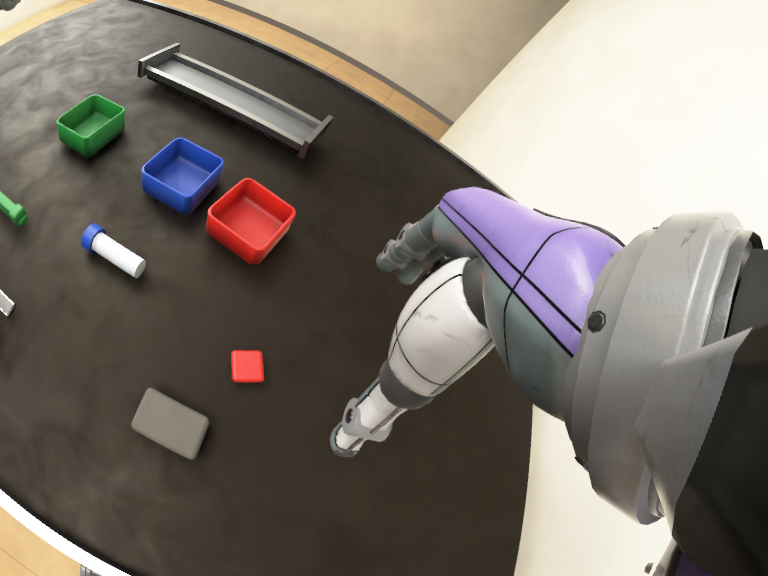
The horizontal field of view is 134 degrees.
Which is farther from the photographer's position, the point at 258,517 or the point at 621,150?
the point at 621,150

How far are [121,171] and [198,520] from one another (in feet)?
1.234

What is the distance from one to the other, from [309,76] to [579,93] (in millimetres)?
972

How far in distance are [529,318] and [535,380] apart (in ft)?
0.046

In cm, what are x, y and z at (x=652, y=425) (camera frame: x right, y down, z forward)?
(2.6, 1.3, 2.3)

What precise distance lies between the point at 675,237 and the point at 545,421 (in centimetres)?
62.0

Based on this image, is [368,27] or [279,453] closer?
[279,453]

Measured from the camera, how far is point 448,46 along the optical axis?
2.437 metres

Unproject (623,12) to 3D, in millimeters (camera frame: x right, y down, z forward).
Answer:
(1012, -1164, 767)

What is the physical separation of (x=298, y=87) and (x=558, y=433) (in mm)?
797

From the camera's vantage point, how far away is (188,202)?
29.4cm

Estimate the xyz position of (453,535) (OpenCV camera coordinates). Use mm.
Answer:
(79, 282, 295)

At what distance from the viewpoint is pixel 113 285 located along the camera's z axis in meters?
0.239

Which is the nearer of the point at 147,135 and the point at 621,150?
the point at 147,135

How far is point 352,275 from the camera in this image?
1.289 ft

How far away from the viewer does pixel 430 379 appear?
3.95 inches

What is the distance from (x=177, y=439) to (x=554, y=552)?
552 millimetres

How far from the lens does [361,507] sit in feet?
0.883

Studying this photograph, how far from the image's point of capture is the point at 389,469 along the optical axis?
30.3 centimetres

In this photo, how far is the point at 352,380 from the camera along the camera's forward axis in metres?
0.331

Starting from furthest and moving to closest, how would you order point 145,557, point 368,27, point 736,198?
point 368,27 → point 736,198 → point 145,557

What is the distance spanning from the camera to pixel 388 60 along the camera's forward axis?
267.2 centimetres

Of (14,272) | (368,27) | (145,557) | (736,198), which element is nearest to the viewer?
(145,557)
